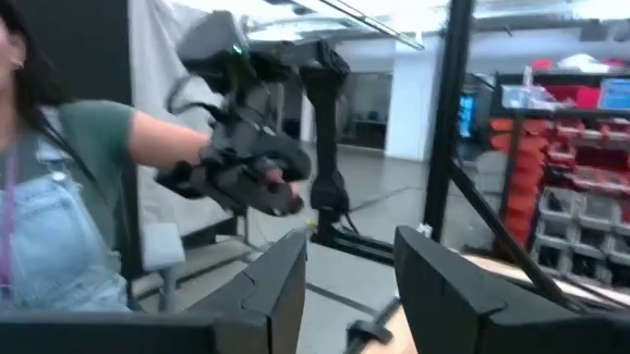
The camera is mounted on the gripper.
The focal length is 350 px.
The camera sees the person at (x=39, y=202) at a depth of 0.485 meters.
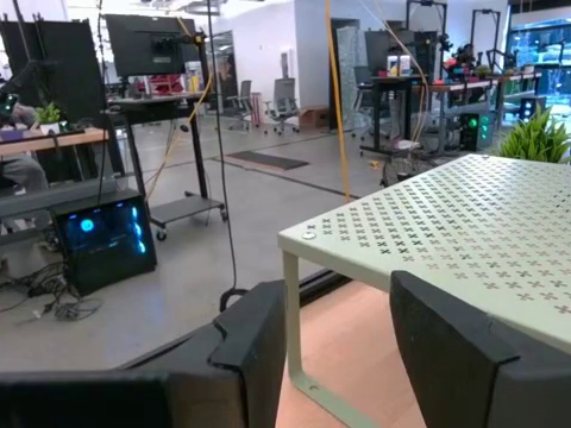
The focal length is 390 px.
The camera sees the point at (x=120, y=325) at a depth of 1.698 meters.
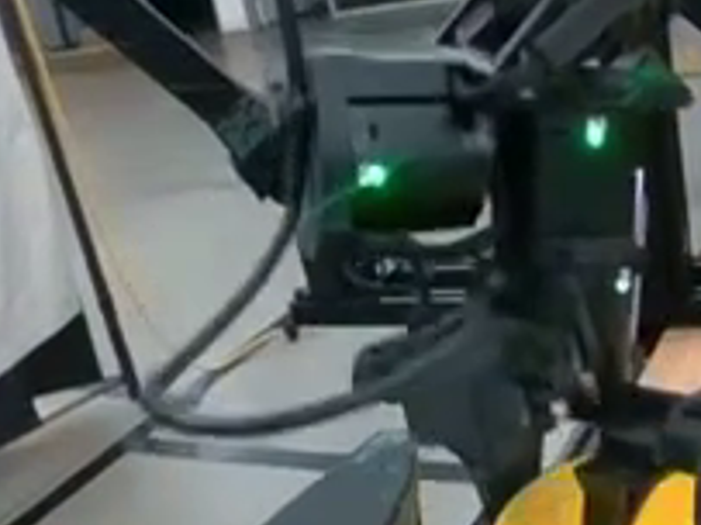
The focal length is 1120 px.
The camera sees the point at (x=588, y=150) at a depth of 0.399 meters.
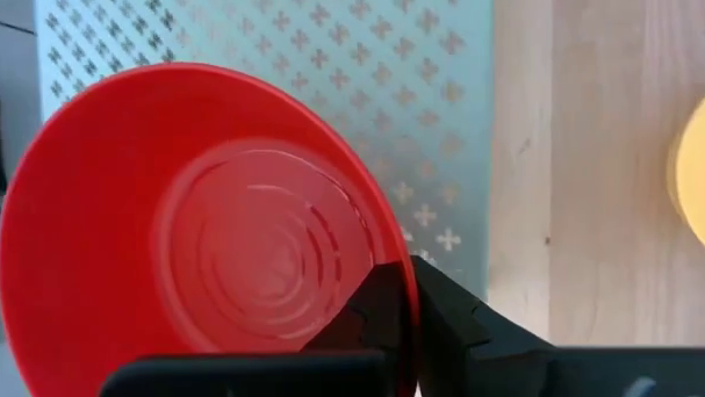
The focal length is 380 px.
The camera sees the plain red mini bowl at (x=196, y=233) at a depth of 0.141 meters.
